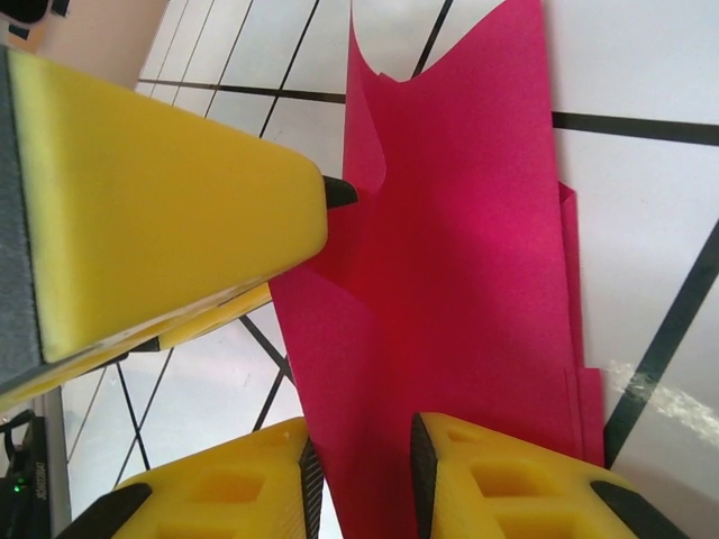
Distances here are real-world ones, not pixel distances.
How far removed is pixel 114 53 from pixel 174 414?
0.51 m

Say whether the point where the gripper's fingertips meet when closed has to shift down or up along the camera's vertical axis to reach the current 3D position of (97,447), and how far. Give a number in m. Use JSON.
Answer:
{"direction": "down", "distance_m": 0.082}

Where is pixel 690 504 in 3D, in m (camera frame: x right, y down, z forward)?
(0.053, 0.037, 0.070)

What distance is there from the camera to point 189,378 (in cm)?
21.6

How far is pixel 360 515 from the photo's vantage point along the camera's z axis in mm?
89

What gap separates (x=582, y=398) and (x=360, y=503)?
0.05 meters

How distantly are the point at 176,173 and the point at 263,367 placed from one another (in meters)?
0.12

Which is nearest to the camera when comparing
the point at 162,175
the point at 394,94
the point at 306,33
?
the point at 162,175

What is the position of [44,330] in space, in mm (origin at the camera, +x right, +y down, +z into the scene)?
(-36, 7, 51)

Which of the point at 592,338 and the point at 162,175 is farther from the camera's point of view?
the point at 592,338

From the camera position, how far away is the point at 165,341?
4.55 inches

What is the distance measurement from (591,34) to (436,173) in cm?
4.8

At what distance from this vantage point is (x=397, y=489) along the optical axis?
0.312ft

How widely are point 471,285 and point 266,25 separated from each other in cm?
23.2

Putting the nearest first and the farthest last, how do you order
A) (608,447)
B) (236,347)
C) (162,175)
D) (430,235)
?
(162,175) → (608,447) → (430,235) → (236,347)

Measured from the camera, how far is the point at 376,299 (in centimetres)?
11.4

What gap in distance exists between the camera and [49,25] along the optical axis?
50.1 centimetres

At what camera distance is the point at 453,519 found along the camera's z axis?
0.197ft

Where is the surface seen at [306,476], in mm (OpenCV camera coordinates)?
(-9, 34, 74)

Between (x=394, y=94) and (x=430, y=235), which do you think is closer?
(x=430, y=235)

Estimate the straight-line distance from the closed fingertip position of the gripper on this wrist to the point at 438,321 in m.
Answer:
0.03

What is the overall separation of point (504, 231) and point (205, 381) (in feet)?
0.52

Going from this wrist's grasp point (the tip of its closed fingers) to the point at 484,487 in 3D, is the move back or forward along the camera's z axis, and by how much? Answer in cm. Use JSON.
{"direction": "back", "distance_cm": 2.2}

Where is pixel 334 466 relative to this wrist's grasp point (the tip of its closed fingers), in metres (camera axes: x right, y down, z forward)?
(-0.007, 0.002, -0.008)

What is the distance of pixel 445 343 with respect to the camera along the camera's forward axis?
0.11 m

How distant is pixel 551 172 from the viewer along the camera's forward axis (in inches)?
3.91
